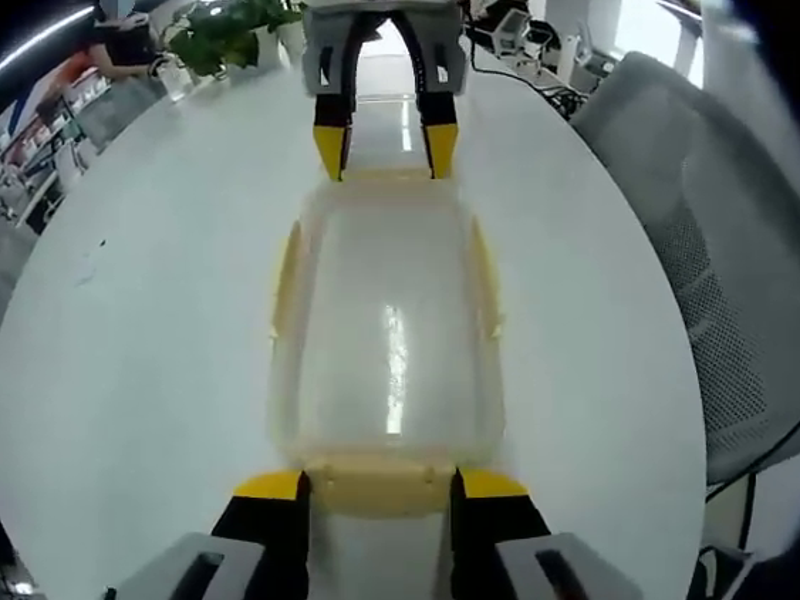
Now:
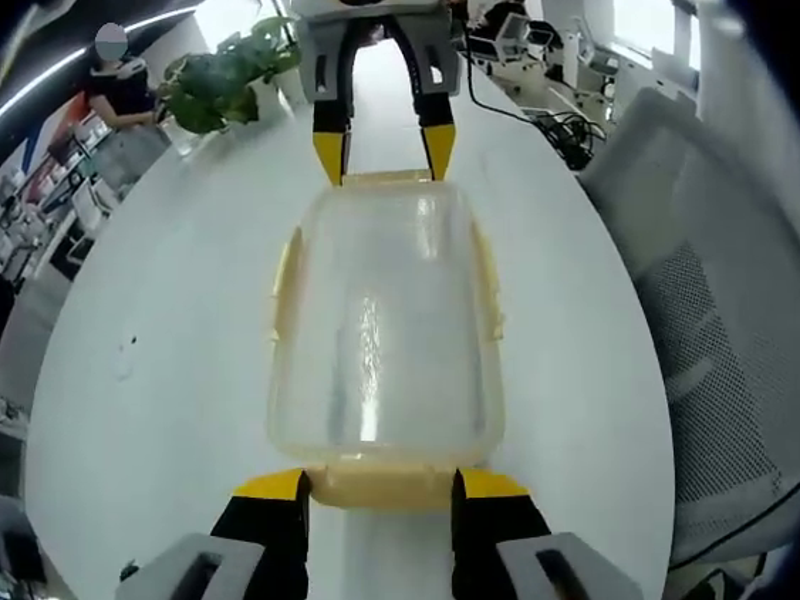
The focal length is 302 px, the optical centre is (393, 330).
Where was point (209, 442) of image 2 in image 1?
[162, 328]
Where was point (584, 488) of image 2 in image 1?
[617, 374]
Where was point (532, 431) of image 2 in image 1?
[552, 302]
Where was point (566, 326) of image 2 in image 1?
[570, 217]
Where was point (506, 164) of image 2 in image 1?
[502, 103]
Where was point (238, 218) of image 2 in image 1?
[229, 133]
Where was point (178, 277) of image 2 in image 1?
[159, 186]
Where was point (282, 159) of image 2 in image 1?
[279, 92]
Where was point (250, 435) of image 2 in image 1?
[212, 310]
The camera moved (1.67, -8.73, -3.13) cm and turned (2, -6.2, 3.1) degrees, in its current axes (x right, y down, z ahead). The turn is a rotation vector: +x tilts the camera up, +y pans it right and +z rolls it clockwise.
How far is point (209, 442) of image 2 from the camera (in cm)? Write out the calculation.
Same point in image 1: (162, 328)
Lens distortion: too large to triangulate
Depth: about 22.0 cm
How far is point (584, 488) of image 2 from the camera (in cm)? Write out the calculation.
Same point in image 1: (617, 374)
Lens distortion: too large to triangulate
Depth: about 15.9 cm
